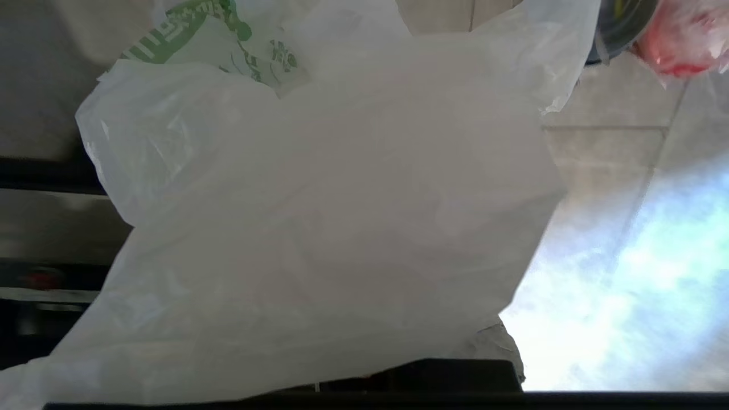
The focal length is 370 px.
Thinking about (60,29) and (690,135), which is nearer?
(60,29)

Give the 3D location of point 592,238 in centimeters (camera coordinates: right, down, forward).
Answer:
(50.9, 7.7, 83.1)

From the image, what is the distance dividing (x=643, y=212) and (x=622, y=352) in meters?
0.472

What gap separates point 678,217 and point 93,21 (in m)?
1.183

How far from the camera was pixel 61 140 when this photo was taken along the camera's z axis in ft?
1.953

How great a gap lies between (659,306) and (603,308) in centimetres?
16.0

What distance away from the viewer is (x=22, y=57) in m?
0.543

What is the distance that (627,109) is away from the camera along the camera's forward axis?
0.681 metres

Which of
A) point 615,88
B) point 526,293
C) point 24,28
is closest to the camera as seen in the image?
point 24,28

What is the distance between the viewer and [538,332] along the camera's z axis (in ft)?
3.124

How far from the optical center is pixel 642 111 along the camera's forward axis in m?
0.691

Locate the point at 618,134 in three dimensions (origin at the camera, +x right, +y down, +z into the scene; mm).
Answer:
(489, -137, 713)

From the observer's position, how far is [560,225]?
0.801 metres

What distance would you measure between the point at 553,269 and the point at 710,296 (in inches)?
19.03

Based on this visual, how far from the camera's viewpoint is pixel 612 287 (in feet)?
2.985

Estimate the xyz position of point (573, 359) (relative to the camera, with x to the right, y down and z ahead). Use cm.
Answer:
(57.5, 43.3, 102.1)

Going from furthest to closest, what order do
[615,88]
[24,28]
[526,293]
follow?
1. [526,293]
2. [615,88]
3. [24,28]

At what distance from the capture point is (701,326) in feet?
3.323

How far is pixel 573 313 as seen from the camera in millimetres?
935

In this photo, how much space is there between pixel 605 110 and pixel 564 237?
28.5cm

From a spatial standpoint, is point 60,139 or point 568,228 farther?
point 568,228

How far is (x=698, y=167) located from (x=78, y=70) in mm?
1165
